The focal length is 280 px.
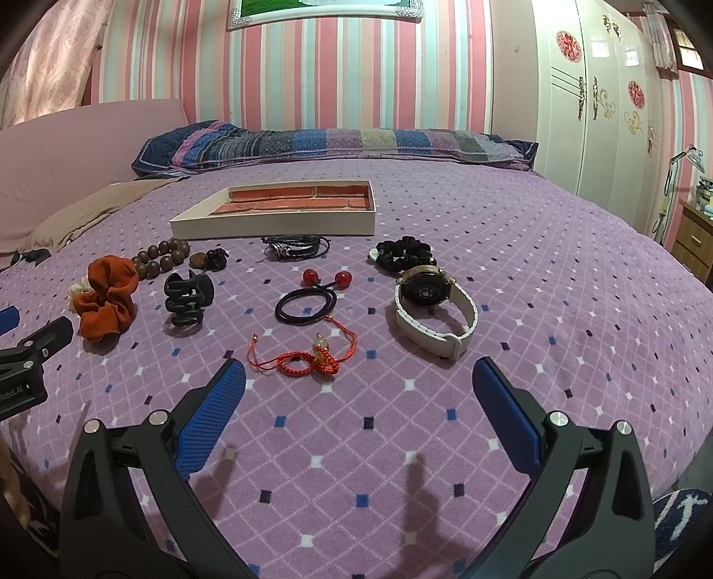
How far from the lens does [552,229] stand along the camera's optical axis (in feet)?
1.470

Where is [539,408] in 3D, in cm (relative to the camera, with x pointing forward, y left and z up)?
(6.8, -5.9, -4.0)

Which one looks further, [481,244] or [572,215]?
[572,215]

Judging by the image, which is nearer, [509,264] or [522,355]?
[522,355]

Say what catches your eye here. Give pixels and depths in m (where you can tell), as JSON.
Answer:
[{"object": "white-strapped watch", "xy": [434, 311], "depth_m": 0.234}, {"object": "red cord bracelet", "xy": [308, 356]}]

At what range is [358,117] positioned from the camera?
1.627 meters

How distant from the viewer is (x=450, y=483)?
0.117 m

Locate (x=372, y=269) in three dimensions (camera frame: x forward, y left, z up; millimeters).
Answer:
(293, -18, 15)

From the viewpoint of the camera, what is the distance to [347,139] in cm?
115.9

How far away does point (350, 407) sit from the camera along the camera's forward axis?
6.25 inches

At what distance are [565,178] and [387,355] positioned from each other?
1754mm

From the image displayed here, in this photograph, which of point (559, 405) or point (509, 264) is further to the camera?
point (509, 264)

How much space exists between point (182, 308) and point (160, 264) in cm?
14.7

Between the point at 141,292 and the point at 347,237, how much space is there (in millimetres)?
279

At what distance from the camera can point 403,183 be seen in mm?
684

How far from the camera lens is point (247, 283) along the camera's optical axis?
27.2 centimetres

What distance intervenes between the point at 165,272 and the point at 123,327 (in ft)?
0.363

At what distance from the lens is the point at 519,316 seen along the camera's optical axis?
0.220m
